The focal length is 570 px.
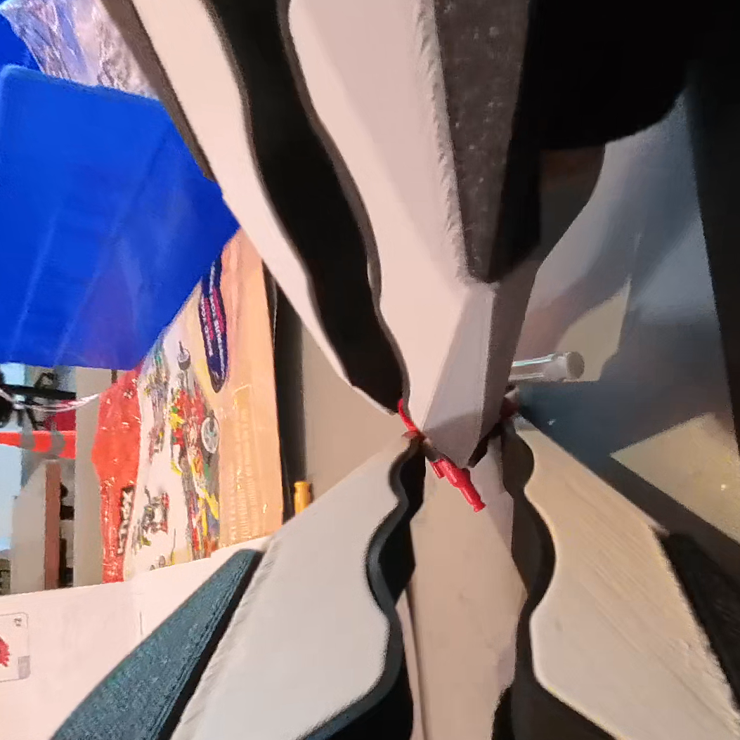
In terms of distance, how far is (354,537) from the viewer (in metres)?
0.093

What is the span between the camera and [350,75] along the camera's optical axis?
0.266ft

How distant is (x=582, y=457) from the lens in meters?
0.132

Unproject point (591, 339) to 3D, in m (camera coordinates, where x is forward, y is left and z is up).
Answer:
(0.137, -0.056, 0.007)

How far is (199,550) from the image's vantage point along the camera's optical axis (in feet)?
1.060

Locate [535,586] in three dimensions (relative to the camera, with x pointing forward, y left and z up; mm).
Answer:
(94, -30, -39)

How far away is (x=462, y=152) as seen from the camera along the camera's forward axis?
0.074m

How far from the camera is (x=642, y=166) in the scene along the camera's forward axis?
136 mm

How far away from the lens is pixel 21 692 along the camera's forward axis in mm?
362

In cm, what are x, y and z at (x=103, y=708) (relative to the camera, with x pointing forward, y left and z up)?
(6.8, 3.1, -4.1)

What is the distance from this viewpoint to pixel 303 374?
0.850 feet

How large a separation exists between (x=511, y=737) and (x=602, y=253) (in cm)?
12.8

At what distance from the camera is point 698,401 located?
0.111 metres
